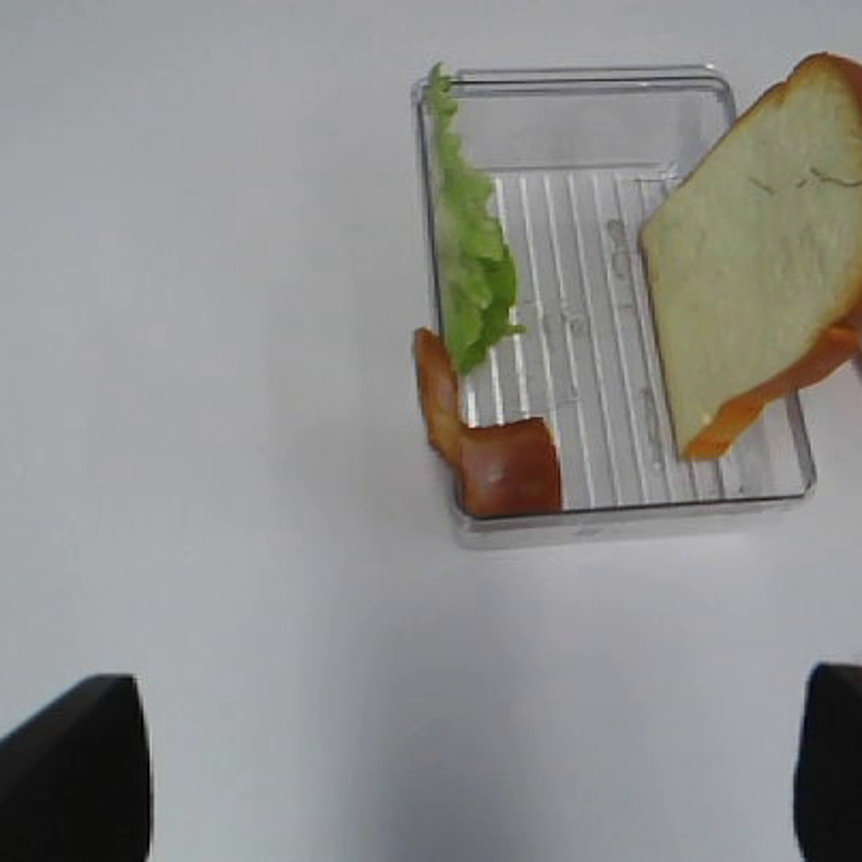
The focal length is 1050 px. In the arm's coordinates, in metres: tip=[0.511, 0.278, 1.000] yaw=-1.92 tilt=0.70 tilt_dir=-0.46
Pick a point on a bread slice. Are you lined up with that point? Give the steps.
Bread slice: at (781, 251)
Going straight down, the gripper lands at: (378, 801)
Error right in the image ~ 0.128 m
Error up in the image ~ 0.183 m
Image right, in the arm's axes = (cos(yaw), sin(yaw)) = (cos(-1.92), sin(-1.92)) = (-0.342, -0.940)
Image up, in the arm's axes = (-sin(yaw), cos(yaw)) = (0.940, -0.342)
Move = error right * image right + error up * image up = 0.128 * (-0.342, -0.940) + 0.183 * (0.940, -0.342) = (0.128, -0.183) m
Target = tip + move = (0.511, 0.278) + (0.128, -0.183) = (0.639, 0.095) m
Length of the move = sqrt(0.128**2 + (-0.183)**2) = 0.223 m
Lined up (within 0.02 m)? 0.223 >= 0.02, so no
